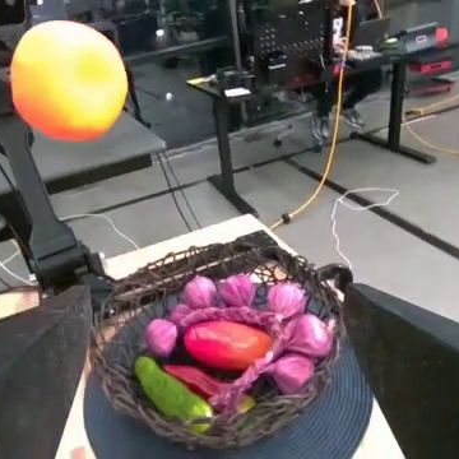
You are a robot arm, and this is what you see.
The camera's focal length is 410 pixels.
Is the orange at x=68, y=79 positioned to the left or right of the gripper in this frame?
[1] right
[2] left
2
What's the remaining forward stroke to the orange at x=68, y=79?
[1] 9 centimetres
[2] 17 centimetres
2
In this image, how far are the gripper's fingertips from the basket at x=214, y=344?
[1] 87 centimetres
[2] 43 centimetres
[3] 21 centimetres
2
